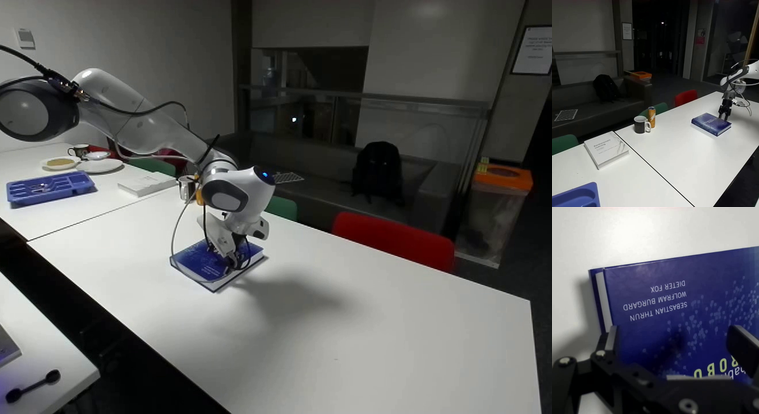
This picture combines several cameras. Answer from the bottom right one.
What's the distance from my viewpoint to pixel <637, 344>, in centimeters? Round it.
16 centimeters
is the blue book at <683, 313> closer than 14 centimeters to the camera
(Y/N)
N
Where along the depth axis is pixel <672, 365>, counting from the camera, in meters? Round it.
0.19 meters
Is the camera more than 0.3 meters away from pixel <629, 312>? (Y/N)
N
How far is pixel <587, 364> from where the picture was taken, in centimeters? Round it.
11 centimeters
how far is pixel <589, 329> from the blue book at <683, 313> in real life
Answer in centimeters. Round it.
9 centimeters
